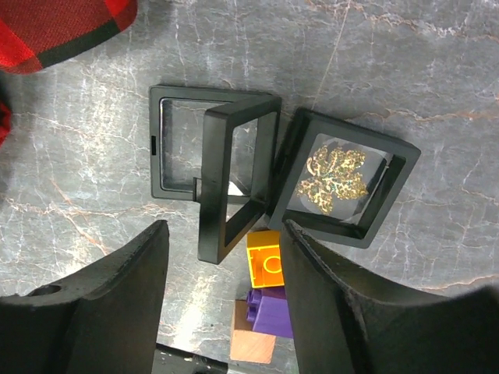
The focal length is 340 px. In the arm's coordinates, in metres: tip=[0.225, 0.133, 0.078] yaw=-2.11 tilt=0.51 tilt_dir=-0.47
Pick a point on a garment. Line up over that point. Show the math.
Garment: pixel (16, 34)
Spot straight below the gripper: (223, 225)
Offset right in the image ~ -0.085 m
Offset up in the image ~ 0.080 m
Image right, in the arm's axes = (cos(yaw), sin(yaw)) = (cos(-2.11), sin(-2.11)) = (-0.513, -0.858)
Image up, in the arm's axes = (-sin(yaw), cos(yaw)) = (0.858, -0.513)
Move = offset right * image right + offset up * image up = -0.085 * (-0.513, -0.858) + 0.080 * (0.858, -0.513) = (0.112, 0.032) m
Goal = tip + move = (0.225, 0.133) + (0.112, 0.032) = (0.337, 0.165) m
Distance to move = sqrt(0.112**2 + 0.032**2) = 0.116 m
Lined up already (within 0.02 m)? 0.116 >= 0.02, so no
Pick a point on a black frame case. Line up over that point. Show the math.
Black frame case: pixel (313, 124)
Spot straight below the gripper: (223, 225)
Offset right in the image ~ 0.044 m
Offset up in the image ~ 0.038 m
Image right, in the arm's axes = (cos(yaw), sin(yaw)) = (cos(-2.11), sin(-2.11)) = (-0.513, -0.858)
Image up, in the arm's axes = (-sin(yaw), cos(yaw)) = (0.858, -0.513)
Move = offset right * image right + offset up * image up = 0.044 * (-0.513, -0.858) + 0.038 * (0.858, -0.513) = (0.010, -0.057) m
Goal = tip + move = (0.225, 0.133) + (0.010, -0.057) = (0.235, 0.076) m
Distance to move = sqrt(0.010**2 + (-0.057)**2) = 0.058 m
Lined up already (within 0.02 m)? 0.058 >= 0.02, so no
